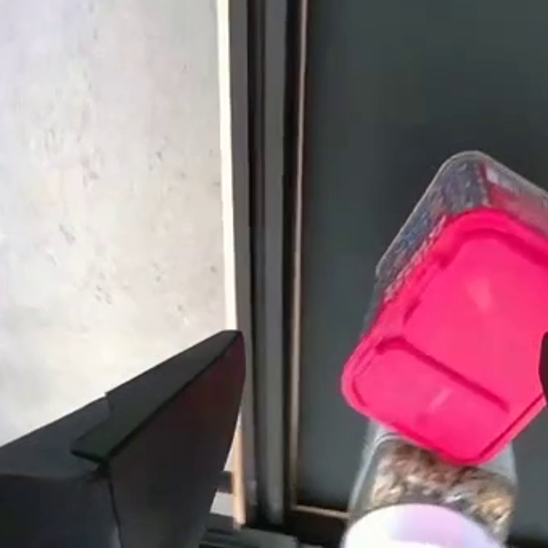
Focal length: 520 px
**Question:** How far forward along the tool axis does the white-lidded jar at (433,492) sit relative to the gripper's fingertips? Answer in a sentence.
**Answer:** Only counting the approach direction, the white-lidded jar at (433,492) is forward of the fingertip plane by 10 millimetres.

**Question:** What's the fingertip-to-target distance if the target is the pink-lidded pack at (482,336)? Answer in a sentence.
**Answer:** Distance from the claw tips to the pink-lidded pack at (482,336) is estimated at 24 millimetres.

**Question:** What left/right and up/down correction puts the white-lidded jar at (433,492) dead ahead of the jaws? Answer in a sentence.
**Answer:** For a straight-on approach to the white-lidded jar at (433,492), shift the end effector 11 millimetres to the right and 46 millimetres down.

